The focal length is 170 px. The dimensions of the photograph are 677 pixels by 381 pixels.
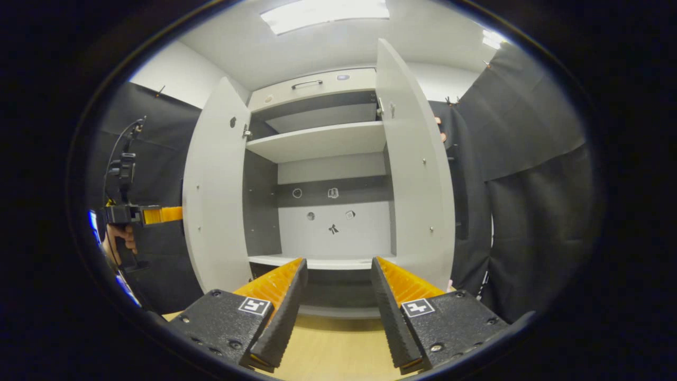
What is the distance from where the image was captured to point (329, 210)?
30.09 inches

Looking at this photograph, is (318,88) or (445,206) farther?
(318,88)

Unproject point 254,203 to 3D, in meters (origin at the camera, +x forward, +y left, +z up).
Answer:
(0.597, 0.331, -0.039)

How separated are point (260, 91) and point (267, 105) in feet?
0.45

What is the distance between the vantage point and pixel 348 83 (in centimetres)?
46.7

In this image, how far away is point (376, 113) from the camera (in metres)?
0.62

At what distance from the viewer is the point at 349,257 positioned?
0.64 meters

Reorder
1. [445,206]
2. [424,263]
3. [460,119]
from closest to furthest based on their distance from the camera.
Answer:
[445,206]
[424,263]
[460,119]

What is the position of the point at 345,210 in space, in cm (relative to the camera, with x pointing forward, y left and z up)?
(75.7, -2.7, -8.0)

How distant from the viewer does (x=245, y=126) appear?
1.639 feet

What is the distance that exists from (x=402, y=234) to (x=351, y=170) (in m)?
0.47

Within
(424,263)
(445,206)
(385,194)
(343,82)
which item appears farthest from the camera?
(385,194)

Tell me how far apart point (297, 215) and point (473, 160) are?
3.706ft

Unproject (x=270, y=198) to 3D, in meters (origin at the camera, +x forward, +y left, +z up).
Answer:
(0.722, 0.313, -0.021)

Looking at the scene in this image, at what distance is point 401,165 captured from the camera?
334 millimetres

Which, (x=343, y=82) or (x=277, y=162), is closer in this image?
(x=343, y=82)

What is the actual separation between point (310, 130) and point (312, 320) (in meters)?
0.77

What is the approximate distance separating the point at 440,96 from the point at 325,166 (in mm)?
1165

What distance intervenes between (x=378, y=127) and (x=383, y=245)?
1.816 feet

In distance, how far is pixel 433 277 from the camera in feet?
0.56

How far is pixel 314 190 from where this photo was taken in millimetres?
778

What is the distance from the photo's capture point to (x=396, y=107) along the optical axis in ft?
0.94

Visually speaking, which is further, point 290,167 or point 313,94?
point 290,167
